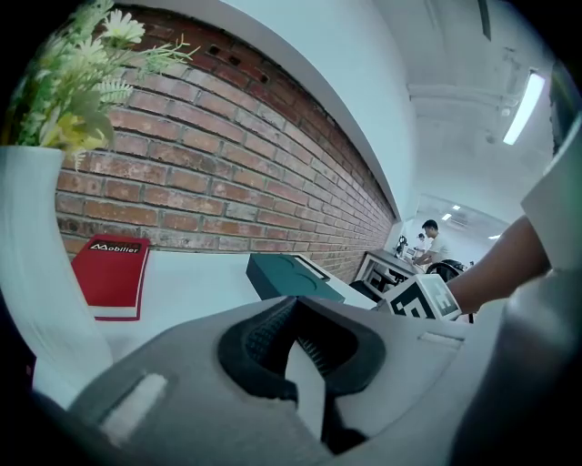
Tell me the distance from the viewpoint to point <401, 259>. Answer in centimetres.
181.3
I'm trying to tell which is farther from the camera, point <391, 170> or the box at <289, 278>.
point <391, 170>
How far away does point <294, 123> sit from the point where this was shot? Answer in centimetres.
45.2
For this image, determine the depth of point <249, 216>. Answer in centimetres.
48.2
